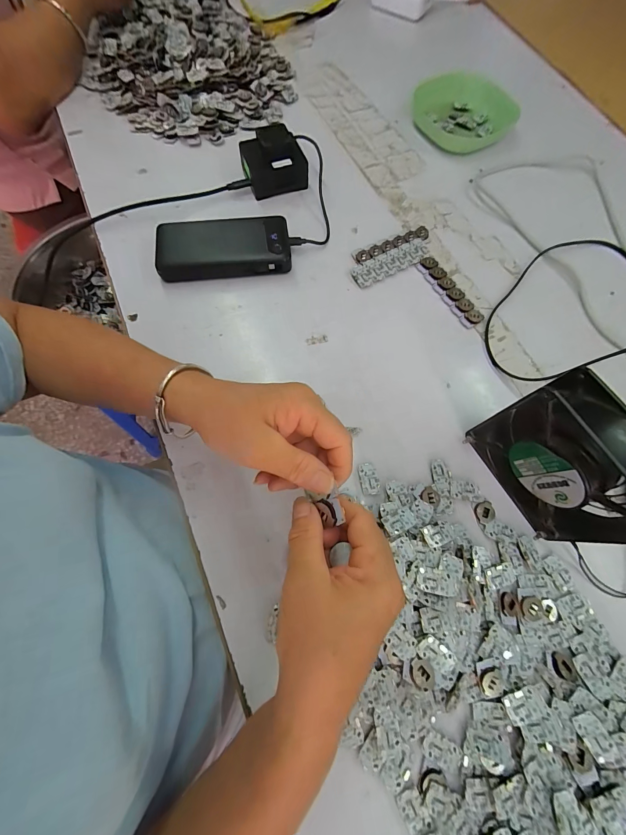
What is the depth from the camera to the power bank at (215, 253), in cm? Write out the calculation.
Edges: (155, 254), (290, 244)
Real size across the view ≈ 16.5 cm
Apparent size = sqrt((290 - 155)^2 + (254 - 244)^2) = 135 px
Focal length ≈ 320 px
Depth = focal length * real size / apparent size = 320 * 16.5 / 135 = 39.1 cm
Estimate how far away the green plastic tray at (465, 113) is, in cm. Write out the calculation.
Edges: (411, 113), (519, 113)
Real size across the view ≈ 16.4 cm
Apparent size = 519 - 411 = 108 px
Depth = focal length * real size / apparent size = 320 * 16.4 / 108 = 48.6 cm
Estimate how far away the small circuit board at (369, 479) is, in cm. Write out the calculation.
Edges: (364, 463), (373, 496)
Real size across the view ≈ 3.3 cm
Apparent size = sqrt((373 - 364)^2 + (496 - 463)^2) = 34 px
Depth = focal length * real size / apparent size = 320 * 3.3 / 34 = 31.1 cm
